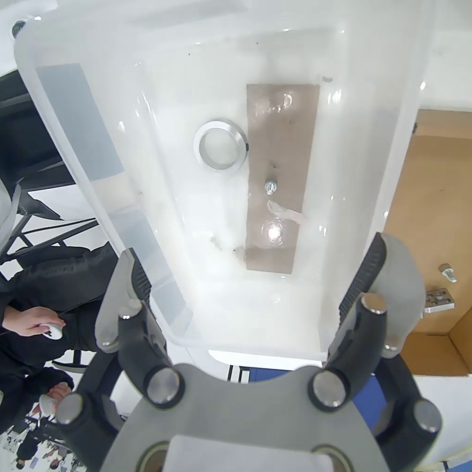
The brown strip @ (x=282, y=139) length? about 0.214 m
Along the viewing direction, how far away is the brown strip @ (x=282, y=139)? about 0.207 m
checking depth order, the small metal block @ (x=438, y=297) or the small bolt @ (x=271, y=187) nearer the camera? the small bolt
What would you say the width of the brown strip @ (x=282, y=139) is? about 0.058 m
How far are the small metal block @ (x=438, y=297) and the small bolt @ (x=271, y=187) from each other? about 0.259 m
